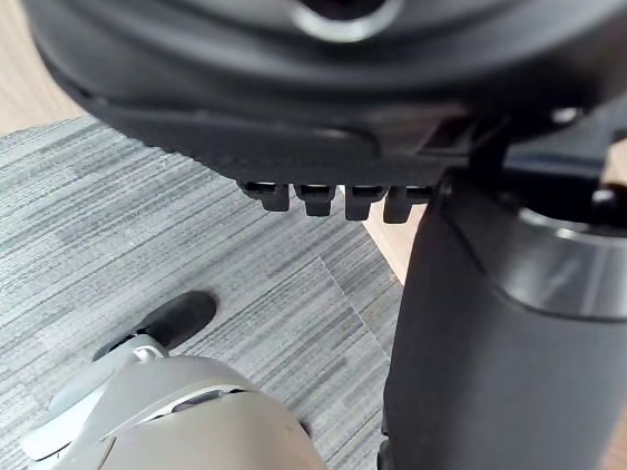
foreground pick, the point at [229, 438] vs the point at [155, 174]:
The point at [229, 438]
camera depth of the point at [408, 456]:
6 cm
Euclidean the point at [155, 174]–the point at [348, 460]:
63 cm
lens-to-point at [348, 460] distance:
61 cm
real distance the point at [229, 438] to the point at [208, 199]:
51 cm
